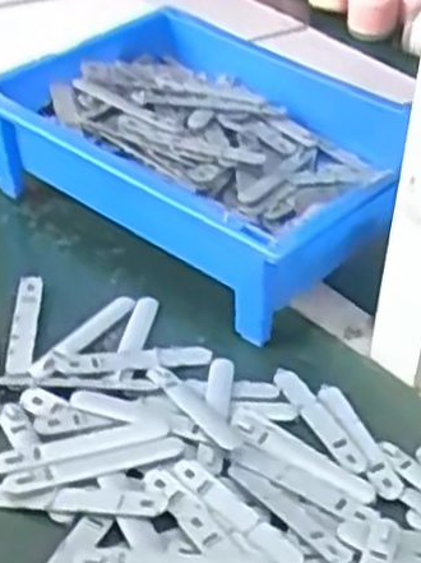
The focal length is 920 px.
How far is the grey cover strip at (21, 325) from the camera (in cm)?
60.2
